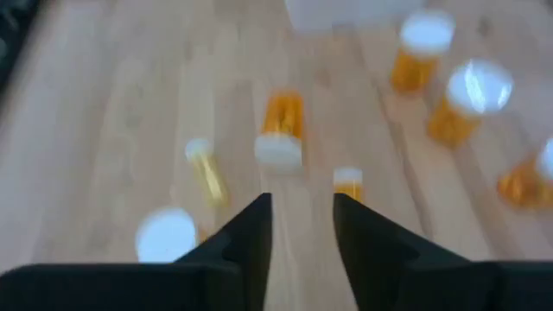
After going 3 inches forward, am I still short of the small orange medicine bottle at x=279, y=141? True or false?
Answer:
true
How do I get my jaws over to the big white cap at x=480, y=83? Need all three directions. Round it.
Answer:
6 inches to the right, 1 inch up, 5 inches forward
